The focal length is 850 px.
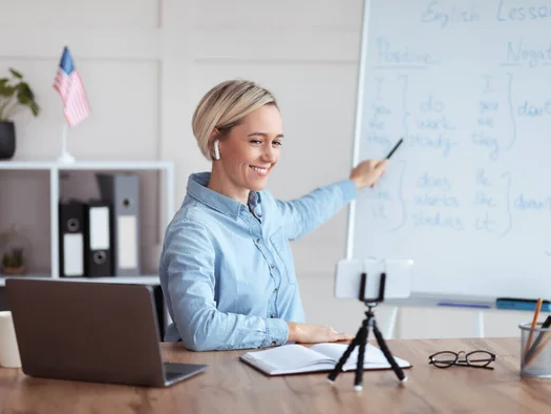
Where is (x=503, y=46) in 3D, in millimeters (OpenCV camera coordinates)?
(673, -473, 2504)

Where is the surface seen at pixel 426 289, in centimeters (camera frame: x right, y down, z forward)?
(46, 25, 256)

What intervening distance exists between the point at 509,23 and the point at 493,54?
3.8 inches

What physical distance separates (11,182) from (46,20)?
2.19 ft

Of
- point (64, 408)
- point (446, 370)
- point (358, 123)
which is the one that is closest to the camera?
point (64, 408)

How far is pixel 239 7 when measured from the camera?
3486 mm

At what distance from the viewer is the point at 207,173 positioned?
2285 millimetres

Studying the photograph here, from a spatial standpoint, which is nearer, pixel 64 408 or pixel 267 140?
pixel 64 408

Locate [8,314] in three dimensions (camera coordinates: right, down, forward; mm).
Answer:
(-532, 215, 1698)

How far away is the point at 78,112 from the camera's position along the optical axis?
3.31m

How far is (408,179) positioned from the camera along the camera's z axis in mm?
2575

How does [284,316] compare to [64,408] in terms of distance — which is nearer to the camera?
[64,408]

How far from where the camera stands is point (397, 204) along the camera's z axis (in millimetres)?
2583

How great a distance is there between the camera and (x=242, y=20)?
3.49 m

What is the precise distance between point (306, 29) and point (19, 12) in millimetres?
1157

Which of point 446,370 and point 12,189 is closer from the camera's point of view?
point 446,370

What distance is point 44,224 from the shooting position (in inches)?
136

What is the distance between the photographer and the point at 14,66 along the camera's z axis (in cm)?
340

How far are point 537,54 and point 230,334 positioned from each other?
1.30m

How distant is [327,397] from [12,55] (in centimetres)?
242

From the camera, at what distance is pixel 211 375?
1.61 metres

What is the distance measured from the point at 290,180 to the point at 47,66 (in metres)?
1.08

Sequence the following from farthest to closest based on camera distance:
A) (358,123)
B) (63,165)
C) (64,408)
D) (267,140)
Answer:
(63,165) > (358,123) > (267,140) > (64,408)
